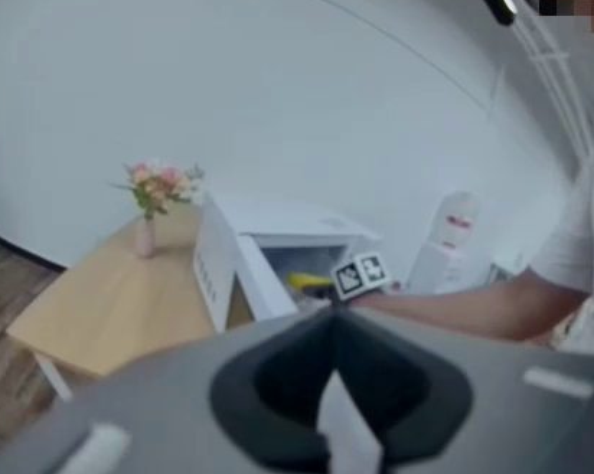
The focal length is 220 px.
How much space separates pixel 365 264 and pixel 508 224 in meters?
2.843

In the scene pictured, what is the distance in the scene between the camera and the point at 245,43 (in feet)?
2.852

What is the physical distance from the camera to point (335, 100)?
1.074 meters

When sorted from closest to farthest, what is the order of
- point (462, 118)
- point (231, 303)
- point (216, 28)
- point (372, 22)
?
point (231, 303), point (216, 28), point (372, 22), point (462, 118)

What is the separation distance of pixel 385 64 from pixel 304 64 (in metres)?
0.546

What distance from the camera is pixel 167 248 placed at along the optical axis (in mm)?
691

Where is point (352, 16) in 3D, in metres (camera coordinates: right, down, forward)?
(0.291, -1.323, 0.878)

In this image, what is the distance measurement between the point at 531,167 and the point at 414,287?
231.5 cm

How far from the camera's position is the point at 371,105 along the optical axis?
1.123 meters

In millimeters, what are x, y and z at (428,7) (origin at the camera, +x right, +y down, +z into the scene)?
(932, -1687, 878)

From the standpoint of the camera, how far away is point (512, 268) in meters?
1.985

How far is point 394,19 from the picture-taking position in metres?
0.908

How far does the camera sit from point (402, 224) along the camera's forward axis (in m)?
1.512

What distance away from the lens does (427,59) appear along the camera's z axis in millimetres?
1051

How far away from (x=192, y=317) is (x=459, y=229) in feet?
5.703

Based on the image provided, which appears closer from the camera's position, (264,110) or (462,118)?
(264,110)

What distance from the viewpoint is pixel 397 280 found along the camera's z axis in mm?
1570

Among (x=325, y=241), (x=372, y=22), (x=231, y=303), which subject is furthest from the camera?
(x=372, y=22)

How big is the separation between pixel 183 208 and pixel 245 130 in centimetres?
50.7

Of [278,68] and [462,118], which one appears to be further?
[462,118]

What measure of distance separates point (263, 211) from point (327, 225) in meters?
0.174

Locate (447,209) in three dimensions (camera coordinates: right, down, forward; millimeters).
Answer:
(1195, -188, 1473)
